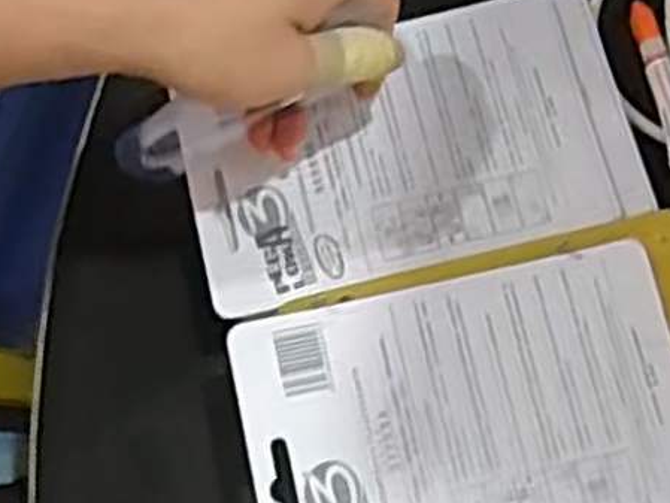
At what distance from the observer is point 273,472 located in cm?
39.2

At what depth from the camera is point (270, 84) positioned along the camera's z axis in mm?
386

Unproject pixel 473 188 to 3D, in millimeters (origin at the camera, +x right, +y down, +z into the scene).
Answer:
(57, -25, 437)

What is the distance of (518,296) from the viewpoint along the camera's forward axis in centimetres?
41.1

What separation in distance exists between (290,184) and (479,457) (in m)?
0.135

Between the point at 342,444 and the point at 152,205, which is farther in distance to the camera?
the point at 152,205

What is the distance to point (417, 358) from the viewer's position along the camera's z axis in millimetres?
405

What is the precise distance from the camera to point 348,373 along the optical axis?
404 mm

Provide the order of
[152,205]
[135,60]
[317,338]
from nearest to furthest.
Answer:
[135,60]
[317,338]
[152,205]

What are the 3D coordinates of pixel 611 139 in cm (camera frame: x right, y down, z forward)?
(11.3, -4.6, 43.8)

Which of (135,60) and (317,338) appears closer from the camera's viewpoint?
(135,60)

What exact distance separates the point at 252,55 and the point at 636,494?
209 millimetres

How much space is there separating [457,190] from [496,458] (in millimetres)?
112

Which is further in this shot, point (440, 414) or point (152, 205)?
point (152, 205)

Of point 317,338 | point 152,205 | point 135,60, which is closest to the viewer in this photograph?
point 135,60

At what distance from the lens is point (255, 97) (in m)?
0.387

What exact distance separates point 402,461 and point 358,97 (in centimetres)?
14.9

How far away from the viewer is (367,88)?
0.436 meters

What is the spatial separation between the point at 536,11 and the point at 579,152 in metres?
0.068

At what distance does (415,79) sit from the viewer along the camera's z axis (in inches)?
17.88

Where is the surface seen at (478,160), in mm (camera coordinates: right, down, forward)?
(59, -37, 441)

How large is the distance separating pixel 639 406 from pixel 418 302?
0.300 ft

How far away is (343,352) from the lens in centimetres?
40.6
